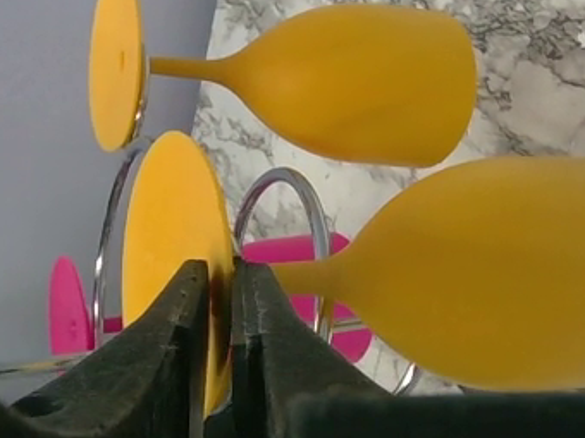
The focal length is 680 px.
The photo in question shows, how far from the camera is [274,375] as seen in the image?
83 millimetres

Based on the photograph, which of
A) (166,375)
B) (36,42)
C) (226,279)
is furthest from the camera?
(36,42)

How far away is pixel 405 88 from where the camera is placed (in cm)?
31.1

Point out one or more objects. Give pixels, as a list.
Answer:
- rack ring (288,193)

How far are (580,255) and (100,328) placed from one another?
8.35 inches

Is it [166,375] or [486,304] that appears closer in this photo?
[166,375]

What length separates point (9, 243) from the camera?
0.785 m

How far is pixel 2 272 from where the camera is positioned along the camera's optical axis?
0.795 metres

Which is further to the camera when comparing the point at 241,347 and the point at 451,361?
the point at 451,361

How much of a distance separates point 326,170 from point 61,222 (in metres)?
0.392

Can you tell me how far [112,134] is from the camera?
27.9 centimetres

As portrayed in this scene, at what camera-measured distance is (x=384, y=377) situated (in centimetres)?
50.3

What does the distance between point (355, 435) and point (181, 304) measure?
0.264 ft

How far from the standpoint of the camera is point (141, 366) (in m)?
0.086

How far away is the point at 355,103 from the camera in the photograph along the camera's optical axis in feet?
1.001

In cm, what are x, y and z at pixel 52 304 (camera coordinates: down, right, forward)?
(4.6, -12.8, 35.7)

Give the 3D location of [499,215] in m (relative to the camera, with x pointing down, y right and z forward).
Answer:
(-0.001, 0.057, 0.192)

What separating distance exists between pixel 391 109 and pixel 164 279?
17.0 cm
